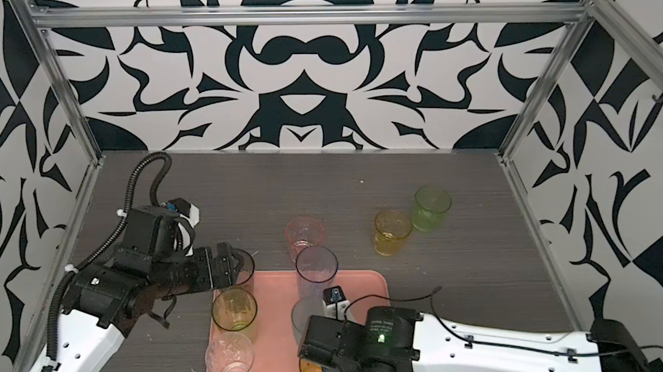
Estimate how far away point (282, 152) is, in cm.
128.2
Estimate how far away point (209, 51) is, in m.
1.044
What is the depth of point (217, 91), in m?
1.133
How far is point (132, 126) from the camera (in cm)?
120.6
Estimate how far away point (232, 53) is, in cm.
104.8
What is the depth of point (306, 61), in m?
1.075
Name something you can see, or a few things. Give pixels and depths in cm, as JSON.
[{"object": "tall clear glass", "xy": [230, 362], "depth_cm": 84.8}]
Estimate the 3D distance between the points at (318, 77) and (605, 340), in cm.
84.1
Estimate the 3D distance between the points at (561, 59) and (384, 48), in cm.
41.6
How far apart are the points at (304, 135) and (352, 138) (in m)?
0.140
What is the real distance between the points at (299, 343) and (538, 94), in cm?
94.8
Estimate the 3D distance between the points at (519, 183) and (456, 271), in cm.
41.6
